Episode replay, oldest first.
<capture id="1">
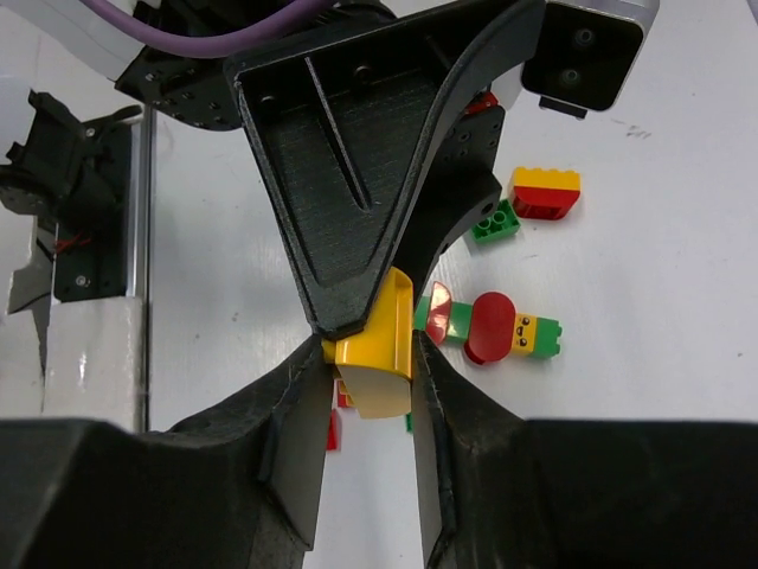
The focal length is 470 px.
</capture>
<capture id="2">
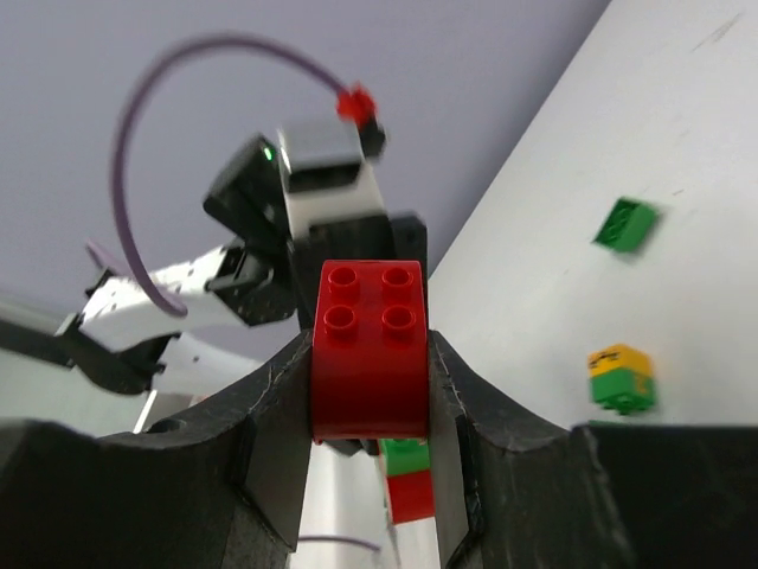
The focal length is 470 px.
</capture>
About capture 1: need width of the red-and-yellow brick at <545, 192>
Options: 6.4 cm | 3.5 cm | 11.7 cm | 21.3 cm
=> 6.4 cm
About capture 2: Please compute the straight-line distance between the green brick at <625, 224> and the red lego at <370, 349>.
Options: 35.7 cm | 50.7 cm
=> 35.7 cm
